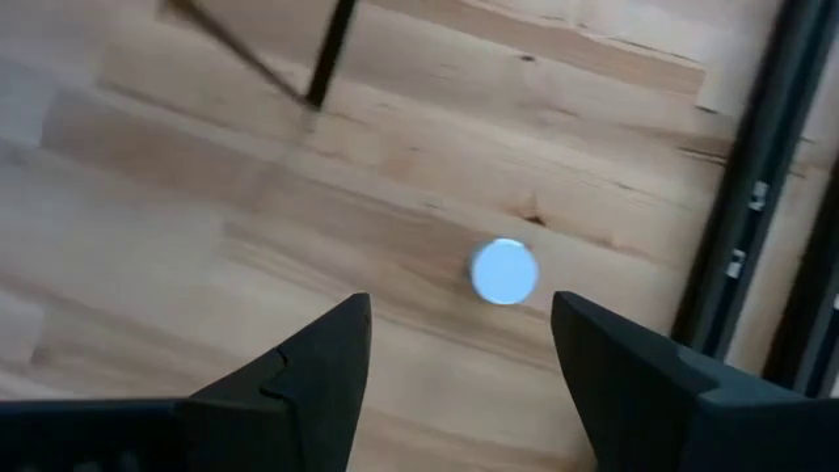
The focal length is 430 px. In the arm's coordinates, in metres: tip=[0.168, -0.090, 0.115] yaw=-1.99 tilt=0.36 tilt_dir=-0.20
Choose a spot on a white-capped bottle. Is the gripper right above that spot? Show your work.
White-capped bottle: pixel (505, 273)
Spot straight below the gripper: (467, 279)
Offset right in the image ≈ 0.016 m
Offset up in the image ≈ 0.003 m
Image right, in the arm's axes = (cos(yaw), sin(yaw)) = (cos(-1.99), sin(-1.99)) = (-0.407, -0.913)
Image up, in the arm's axes = (-sin(yaw), cos(yaw)) = (0.913, -0.407)
Move = offset right × image right + offset up × image up = 0.016 × (-0.407, -0.913) + 0.003 × (0.913, -0.407) = (-0.004, -0.016) m
New position = tip + move = (0.168, -0.090) + (-0.004, -0.016) = (0.164, -0.106) m
Length of the move = √((-0.004)² + (-0.016)²) = 0.016 m
Lined up (within 0.02 m)? 0.016 < 0.02, so yes
